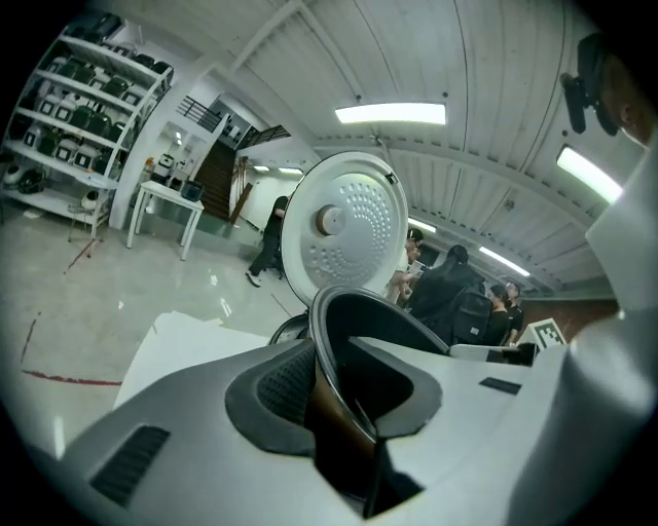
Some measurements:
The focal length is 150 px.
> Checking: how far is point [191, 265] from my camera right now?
164.0cm.
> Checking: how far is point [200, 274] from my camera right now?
162.0cm.
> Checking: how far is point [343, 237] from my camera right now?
23.6cm.
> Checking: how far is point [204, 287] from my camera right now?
148.2cm.
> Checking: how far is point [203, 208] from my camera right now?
155.3cm.
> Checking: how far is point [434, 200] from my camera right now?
262.5cm.
